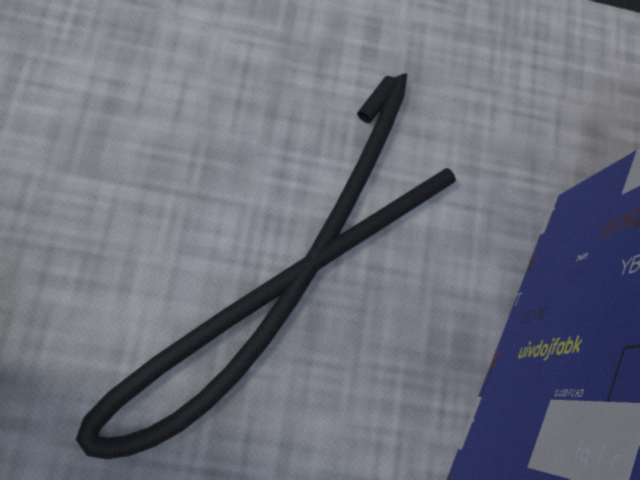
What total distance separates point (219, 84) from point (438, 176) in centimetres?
8.6

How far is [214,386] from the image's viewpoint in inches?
7.24

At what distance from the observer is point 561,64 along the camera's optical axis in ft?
0.786

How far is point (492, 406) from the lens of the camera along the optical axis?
186 mm

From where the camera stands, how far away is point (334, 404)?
194 mm

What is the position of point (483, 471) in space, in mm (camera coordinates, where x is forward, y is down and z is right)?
(171, 67, 47)

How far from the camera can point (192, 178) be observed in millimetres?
205

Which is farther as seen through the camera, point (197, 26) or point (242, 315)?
point (197, 26)

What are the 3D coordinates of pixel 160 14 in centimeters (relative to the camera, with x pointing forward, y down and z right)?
(21.8, -8.3, -5.9)

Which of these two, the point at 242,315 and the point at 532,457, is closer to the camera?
the point at 532,457

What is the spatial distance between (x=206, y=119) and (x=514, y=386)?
13.6cm

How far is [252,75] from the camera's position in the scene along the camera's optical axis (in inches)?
8.58

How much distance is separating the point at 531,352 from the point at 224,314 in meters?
0.096

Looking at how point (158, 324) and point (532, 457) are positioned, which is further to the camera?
point (158, 324)

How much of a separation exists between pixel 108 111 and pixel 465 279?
139 millimetres

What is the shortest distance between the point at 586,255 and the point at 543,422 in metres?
0.053

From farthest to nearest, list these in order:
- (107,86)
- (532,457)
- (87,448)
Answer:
(107,86) → (87,448) → (532,457)

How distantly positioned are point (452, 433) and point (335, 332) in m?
0.051

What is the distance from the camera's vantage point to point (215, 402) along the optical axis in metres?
0.184

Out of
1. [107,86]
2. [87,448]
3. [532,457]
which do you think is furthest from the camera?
[107,86]

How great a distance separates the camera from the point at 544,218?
0.727ft

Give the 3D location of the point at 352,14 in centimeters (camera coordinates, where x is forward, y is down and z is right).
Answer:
(23.1, -8.8, 1.3)

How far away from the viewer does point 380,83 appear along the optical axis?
0.721ft
